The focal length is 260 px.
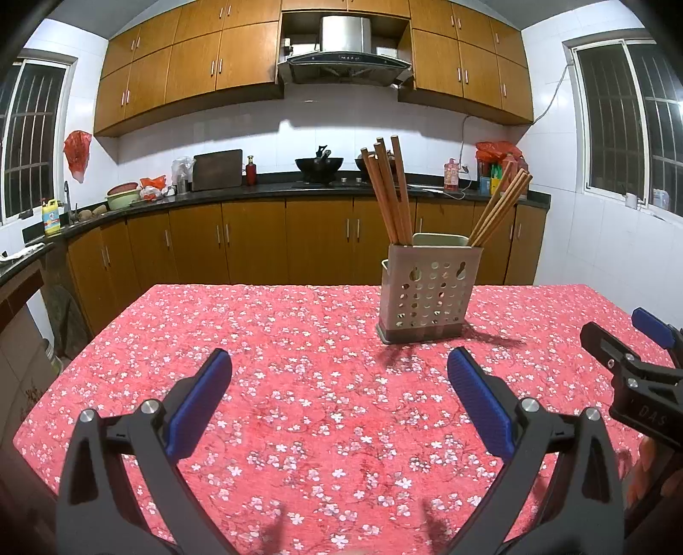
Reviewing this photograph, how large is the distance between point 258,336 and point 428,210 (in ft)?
4.545

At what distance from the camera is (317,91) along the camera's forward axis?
1.635m

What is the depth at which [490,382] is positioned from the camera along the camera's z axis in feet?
0.269

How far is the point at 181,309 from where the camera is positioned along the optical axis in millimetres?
426

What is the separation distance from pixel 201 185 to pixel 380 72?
1560 millimetres

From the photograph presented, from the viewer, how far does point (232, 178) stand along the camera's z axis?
5.810ft

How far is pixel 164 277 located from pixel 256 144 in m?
1.181

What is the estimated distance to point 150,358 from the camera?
29.2 cm

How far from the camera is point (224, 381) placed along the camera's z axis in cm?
10.2

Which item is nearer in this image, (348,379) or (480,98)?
(348,379)

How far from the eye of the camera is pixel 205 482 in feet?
0.502

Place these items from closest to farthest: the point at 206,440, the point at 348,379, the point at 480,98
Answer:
the point at 206,440 < the point at 348,379 < the point at 480,98

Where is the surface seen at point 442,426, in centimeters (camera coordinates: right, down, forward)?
(10.5, 15.2, 22.3)

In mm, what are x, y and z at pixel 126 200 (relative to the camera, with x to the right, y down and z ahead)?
(-1686, -618, 1483)

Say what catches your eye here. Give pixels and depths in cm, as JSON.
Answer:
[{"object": "wok", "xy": [319, 165], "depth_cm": 150.0}, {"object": "red floral tablecloth", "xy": [299, 384], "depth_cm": 28.6}, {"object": "beige perforated utensil holder", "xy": [429, 295], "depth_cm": 34.0}]

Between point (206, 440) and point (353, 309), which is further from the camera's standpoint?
point (353, 309)

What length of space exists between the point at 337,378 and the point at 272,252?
1296mm

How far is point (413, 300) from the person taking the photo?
0.339 meters
